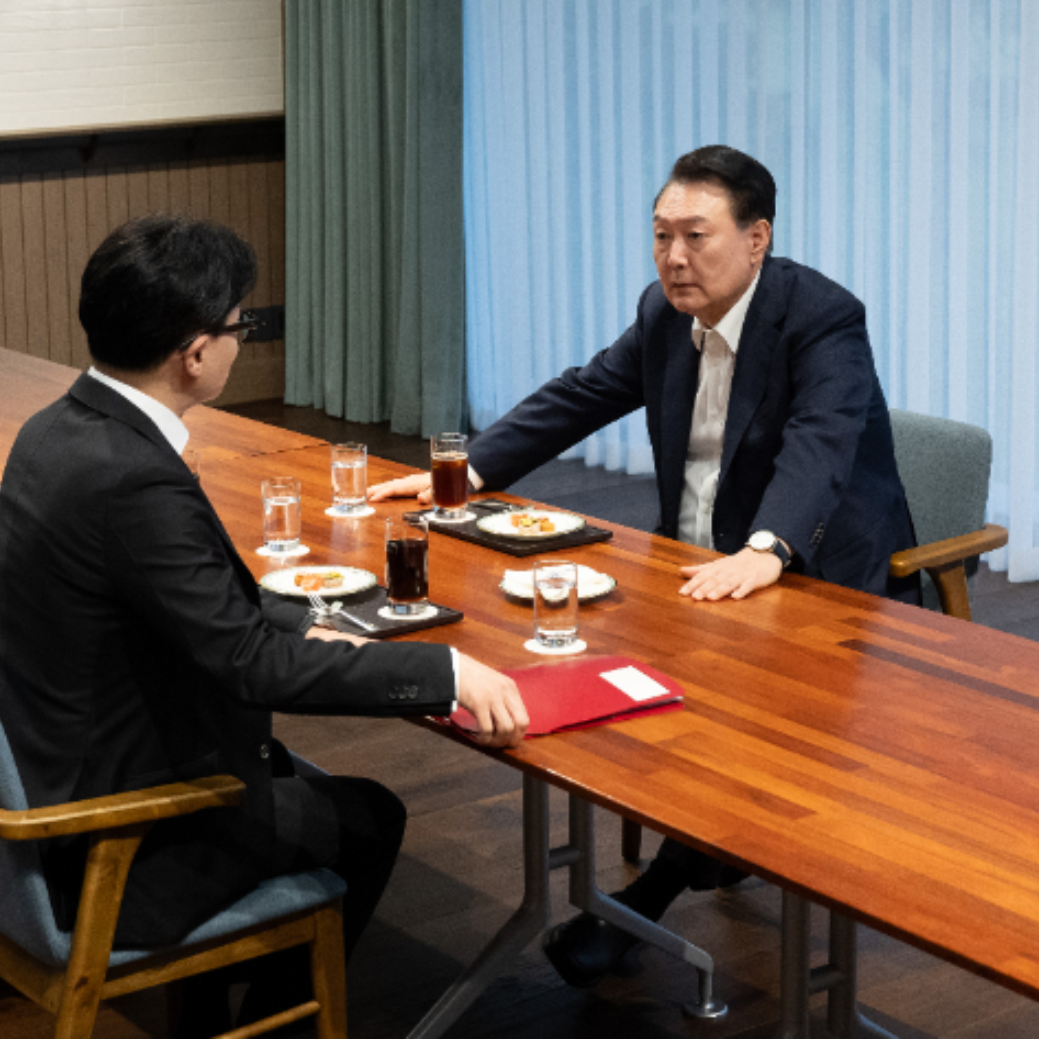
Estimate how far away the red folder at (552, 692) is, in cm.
243.0
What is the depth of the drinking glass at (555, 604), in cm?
265.4
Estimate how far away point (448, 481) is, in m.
3.328
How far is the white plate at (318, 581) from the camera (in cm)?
290.8
